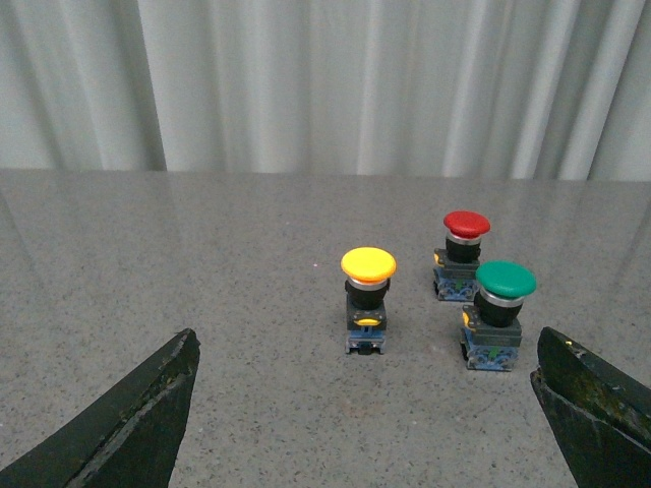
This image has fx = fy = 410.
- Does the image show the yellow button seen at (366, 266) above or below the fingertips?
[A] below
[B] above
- B
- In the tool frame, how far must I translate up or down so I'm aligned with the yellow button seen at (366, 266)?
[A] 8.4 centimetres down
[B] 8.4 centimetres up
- A
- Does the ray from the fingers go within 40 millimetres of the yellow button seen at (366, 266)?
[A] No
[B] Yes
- A
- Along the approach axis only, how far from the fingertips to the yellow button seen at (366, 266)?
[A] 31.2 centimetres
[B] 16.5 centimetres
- B
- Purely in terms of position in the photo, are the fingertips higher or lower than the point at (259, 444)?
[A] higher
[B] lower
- A
